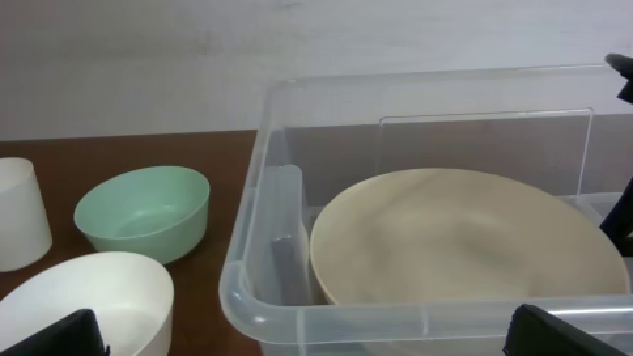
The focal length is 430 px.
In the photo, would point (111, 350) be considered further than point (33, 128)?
No

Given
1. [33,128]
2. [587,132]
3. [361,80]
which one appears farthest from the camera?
[33,128]

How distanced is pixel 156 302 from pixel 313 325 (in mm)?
190

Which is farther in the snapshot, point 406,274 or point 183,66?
point 183,66

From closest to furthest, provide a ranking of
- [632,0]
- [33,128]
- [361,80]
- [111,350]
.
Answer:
[111,350]
[361,80]
[632,0]
[33,128]

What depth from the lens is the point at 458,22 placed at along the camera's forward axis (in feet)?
1.85

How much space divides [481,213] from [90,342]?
1.048ft

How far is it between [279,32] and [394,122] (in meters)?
0.27

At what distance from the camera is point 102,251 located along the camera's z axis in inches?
13.58

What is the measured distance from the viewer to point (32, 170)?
364 millimetres

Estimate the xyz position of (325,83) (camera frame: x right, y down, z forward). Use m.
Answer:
(0.007, -0.078, 0.350)

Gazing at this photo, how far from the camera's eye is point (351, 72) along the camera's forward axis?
23.42 inches

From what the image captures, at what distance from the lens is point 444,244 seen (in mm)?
340

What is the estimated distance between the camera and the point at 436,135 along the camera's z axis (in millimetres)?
385

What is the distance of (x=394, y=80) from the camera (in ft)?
1.16

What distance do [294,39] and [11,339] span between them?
45.5 centimetres

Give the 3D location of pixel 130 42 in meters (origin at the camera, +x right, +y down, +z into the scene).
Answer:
(-0.255, -0.185, 0.575)

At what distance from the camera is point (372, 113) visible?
370 mm

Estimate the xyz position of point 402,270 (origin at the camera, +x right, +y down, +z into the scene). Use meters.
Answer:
(0.063, 0.068, 0.312)

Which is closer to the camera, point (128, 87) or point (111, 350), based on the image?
point (111, 350)

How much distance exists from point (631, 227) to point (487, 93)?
151 mm

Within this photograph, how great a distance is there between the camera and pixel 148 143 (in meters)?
0.61

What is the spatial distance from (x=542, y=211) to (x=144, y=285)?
0.30 m
